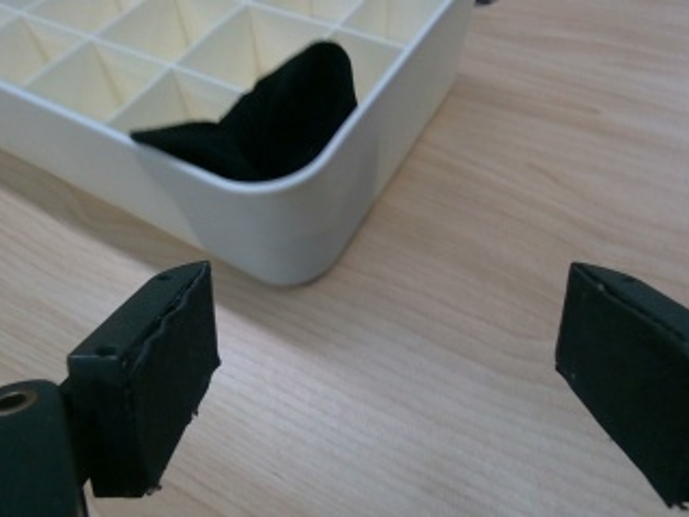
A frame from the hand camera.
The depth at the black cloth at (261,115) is 18.9cm.
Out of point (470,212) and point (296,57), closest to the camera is point (296,57).
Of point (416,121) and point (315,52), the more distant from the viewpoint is point (416,121).
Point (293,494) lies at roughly 16.8cm from the camera.
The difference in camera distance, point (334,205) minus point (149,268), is -4.7cm.
